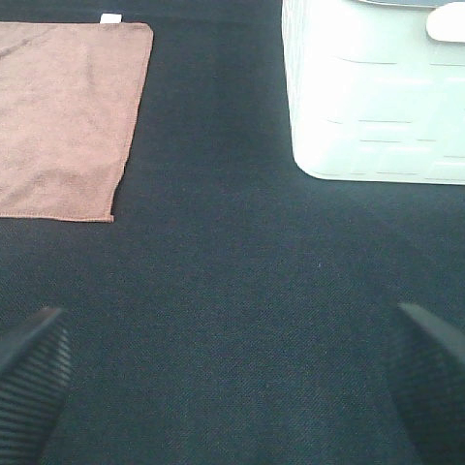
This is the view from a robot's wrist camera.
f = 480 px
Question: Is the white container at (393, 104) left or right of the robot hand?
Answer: right

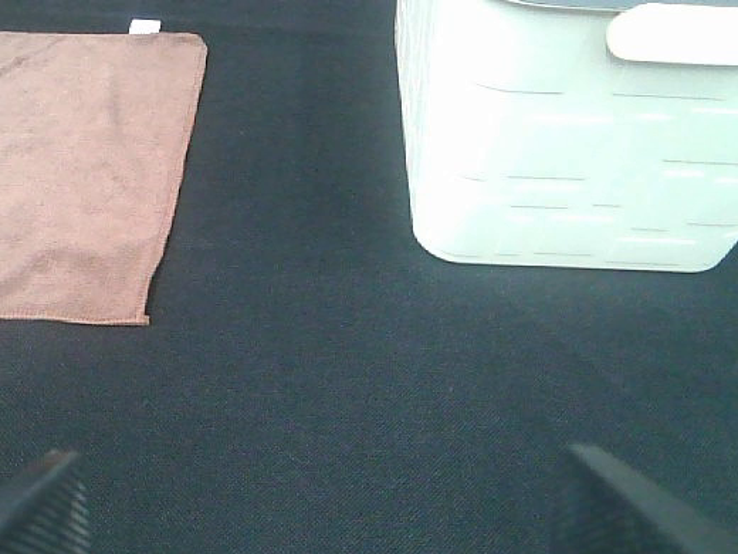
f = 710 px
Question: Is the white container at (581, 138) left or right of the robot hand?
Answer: right

